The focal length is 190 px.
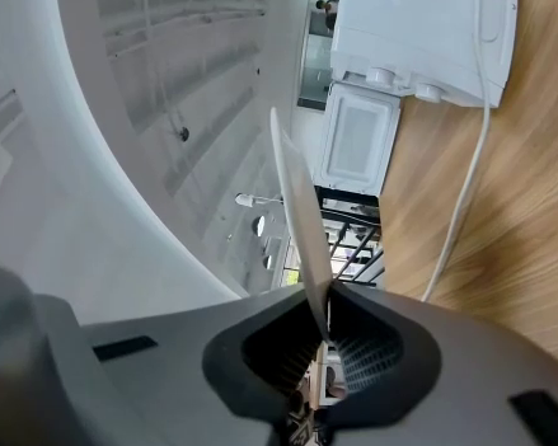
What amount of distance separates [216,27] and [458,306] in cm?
481.7

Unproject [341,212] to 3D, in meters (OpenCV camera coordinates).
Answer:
(0.334, -0.051, 1.006)

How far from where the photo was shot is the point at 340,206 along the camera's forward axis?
1077mm

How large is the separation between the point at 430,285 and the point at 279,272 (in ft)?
22.840

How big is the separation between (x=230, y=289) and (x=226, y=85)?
427.7 centimetres

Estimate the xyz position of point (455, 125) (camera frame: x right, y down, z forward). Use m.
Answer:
(0.314, -0.174, 0.225)

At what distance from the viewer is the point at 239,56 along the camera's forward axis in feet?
12.578

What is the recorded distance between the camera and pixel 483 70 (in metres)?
0.099

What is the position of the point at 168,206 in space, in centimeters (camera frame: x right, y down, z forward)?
(-92.5, -11.4, 158.3)

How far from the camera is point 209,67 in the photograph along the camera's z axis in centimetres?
313.3

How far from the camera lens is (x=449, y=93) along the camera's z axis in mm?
154

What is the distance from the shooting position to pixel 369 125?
1.682ft

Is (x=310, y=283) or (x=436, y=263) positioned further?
(x=436, y=263)

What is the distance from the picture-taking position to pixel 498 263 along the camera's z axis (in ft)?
0.457

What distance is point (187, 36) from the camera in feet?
7.407

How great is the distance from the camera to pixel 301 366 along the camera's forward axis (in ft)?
0.308

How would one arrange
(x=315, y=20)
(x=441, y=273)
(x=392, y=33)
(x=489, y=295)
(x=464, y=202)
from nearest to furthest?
(x=392, y=33) < (x=489, y=295) < (x=464, y=202) < (x=441, y=273) < (x=315, y=20)

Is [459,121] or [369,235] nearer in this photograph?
[459,121]

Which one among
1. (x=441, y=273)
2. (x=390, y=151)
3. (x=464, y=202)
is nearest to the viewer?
(x=464, y=202)

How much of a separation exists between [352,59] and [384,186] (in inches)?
20.11

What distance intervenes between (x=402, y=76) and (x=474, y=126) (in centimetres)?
16.1

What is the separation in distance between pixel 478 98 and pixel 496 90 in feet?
0.101

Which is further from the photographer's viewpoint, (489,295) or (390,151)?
(390,151)
